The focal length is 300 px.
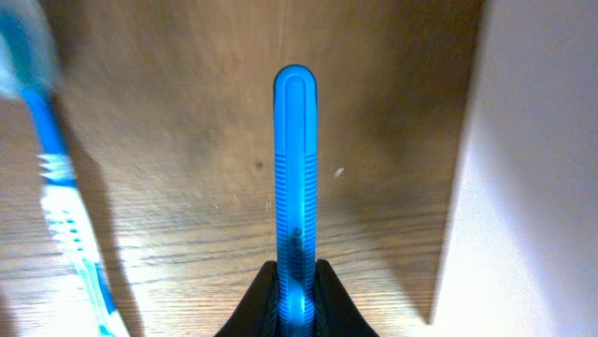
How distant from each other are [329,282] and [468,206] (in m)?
0.100

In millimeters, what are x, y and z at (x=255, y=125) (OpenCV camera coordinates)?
(-19, -18, 130)

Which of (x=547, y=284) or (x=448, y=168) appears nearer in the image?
(x=448, y=168)

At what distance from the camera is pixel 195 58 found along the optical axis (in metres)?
0.121

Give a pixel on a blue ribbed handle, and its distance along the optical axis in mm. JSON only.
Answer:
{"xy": [296, 178], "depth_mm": 74}

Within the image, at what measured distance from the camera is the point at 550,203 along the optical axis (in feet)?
0.478

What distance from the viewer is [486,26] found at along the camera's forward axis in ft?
0.393

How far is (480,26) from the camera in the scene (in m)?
0.120

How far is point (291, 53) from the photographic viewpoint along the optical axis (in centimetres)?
12.2

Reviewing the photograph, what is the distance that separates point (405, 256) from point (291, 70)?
121 millimetres

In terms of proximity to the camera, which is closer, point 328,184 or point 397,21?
point 397,21

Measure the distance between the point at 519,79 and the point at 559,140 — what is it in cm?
3.6

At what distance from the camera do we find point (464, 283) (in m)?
0.159

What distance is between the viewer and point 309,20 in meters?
0.118

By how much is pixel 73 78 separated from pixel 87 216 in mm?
62

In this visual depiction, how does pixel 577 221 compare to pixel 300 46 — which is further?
pixel 577 221

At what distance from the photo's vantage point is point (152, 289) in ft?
0.509

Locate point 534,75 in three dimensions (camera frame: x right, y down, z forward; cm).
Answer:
(9.9, -3.9, 12.7)
